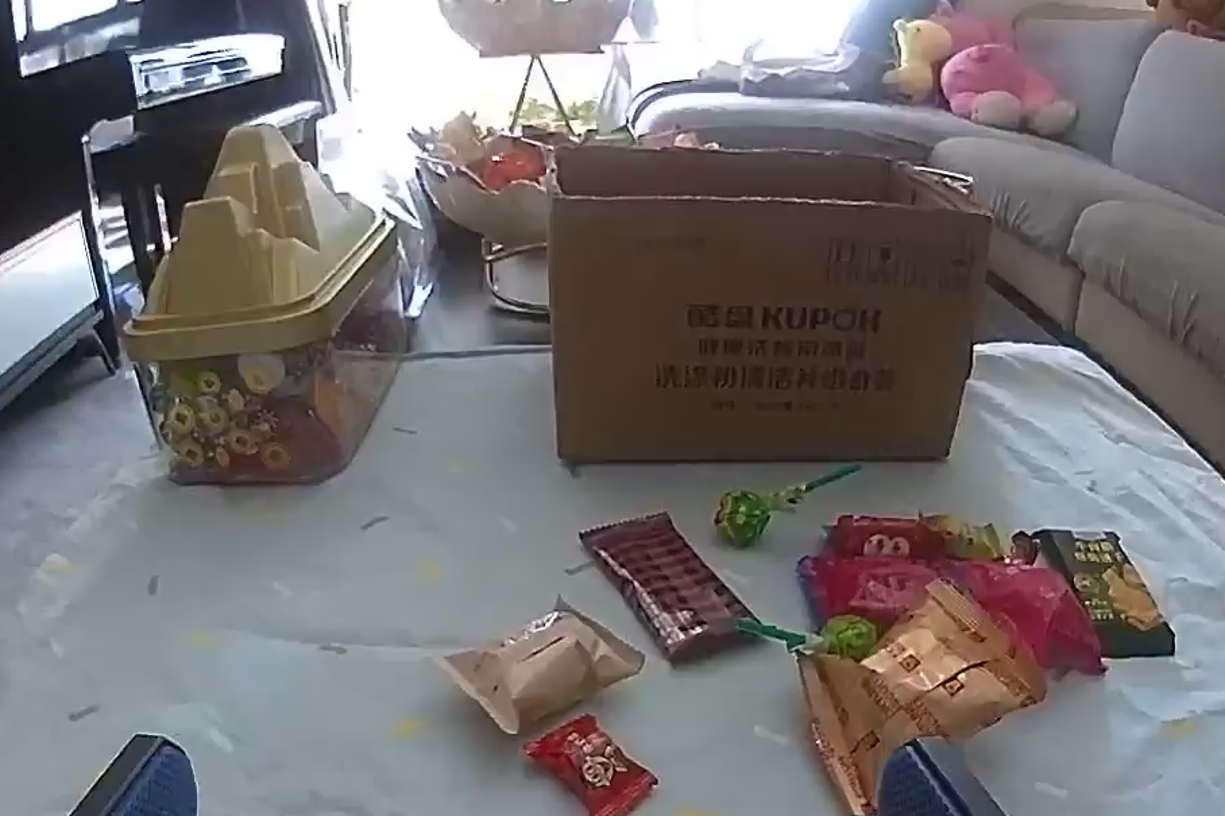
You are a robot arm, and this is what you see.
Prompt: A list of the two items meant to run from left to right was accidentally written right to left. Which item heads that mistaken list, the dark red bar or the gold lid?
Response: The dark red bar

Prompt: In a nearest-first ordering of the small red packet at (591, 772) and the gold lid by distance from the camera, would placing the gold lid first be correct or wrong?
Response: Wrong

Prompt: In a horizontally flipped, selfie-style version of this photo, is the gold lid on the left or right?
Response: Right

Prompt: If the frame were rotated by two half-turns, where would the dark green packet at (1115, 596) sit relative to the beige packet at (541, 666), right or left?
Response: Right

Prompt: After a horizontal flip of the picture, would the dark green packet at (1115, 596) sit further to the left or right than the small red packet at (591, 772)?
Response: Left

